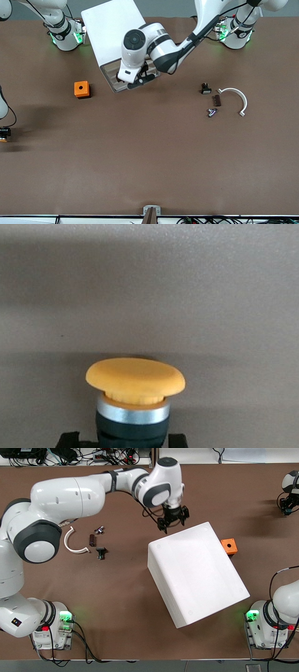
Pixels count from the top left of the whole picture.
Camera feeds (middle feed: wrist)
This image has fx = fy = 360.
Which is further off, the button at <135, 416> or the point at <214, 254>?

The point at <214, 254>.

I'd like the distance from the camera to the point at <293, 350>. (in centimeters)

16.8 cm.

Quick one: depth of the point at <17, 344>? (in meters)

0.155 m.

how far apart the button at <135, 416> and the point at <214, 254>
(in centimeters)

7.5 cm.

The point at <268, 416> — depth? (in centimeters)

17.6 cm.

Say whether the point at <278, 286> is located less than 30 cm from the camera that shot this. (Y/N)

Y.

